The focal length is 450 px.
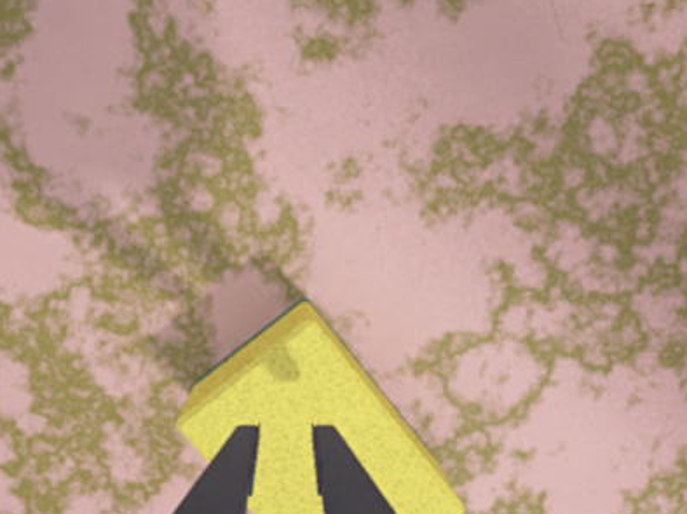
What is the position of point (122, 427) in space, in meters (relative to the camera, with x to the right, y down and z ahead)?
(-0.091, 0.070, 0.178)

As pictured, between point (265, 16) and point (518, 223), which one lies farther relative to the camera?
point (518, 223)

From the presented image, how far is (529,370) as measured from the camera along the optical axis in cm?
19.8

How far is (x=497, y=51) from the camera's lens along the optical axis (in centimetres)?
18.0

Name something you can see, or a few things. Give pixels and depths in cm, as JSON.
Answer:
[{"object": "sponge", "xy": [286, 408], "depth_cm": 14.8}]

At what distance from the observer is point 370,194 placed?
0.591ft

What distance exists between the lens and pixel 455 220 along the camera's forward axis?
0.186m

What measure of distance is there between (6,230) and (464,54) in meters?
0.189

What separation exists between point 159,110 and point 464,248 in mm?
131

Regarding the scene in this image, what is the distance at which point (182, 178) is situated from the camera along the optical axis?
0.170 meters

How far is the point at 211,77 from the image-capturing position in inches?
6.58

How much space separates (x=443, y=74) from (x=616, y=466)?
0.601 feet

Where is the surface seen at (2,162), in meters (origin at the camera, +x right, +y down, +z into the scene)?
(-0.129, -0.036, 0.160)

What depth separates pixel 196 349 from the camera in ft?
0.584

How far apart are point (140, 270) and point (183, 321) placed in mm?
26

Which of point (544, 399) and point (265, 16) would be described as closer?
point (265, 16)

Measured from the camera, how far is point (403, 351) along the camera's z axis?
0.190 meters
